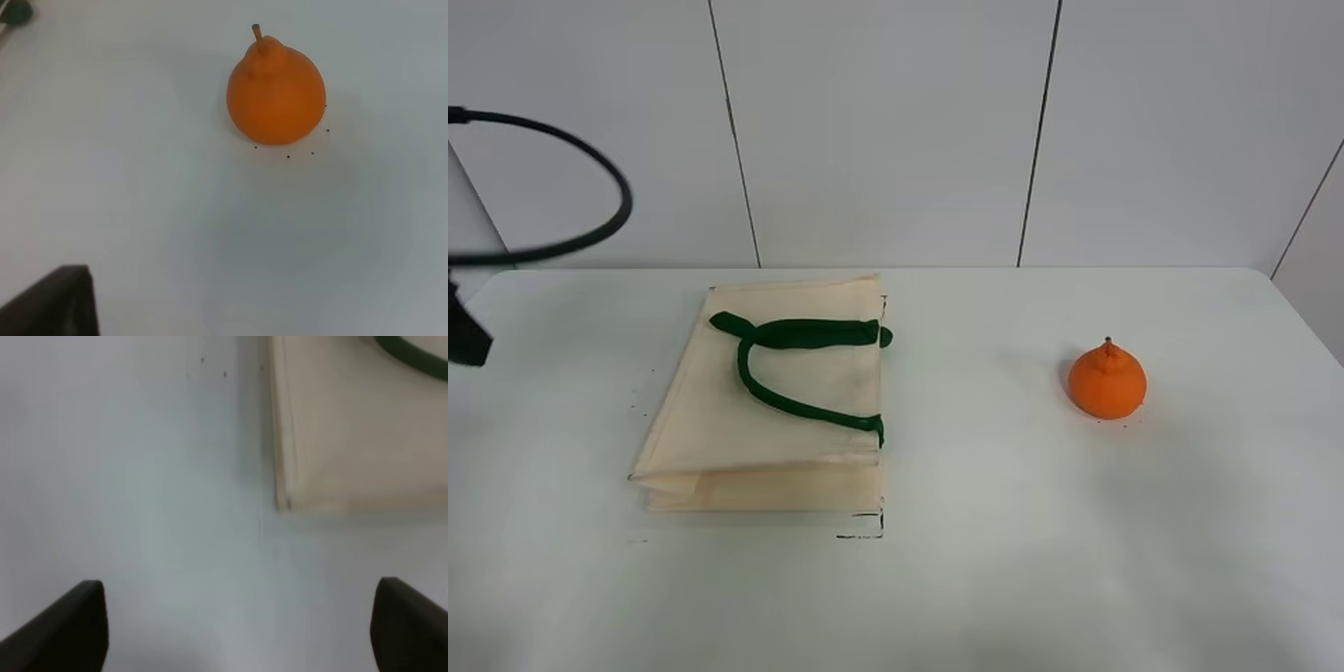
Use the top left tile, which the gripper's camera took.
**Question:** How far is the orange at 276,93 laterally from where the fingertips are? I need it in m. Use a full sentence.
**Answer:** Lining my fingers up with the orange at 276,93 takes a sideways move of 0.015 m left.

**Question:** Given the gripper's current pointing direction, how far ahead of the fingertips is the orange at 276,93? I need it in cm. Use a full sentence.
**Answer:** Measured along the approach axis, the fingertips are short of the orange at 276,93 by 30.1 cm.

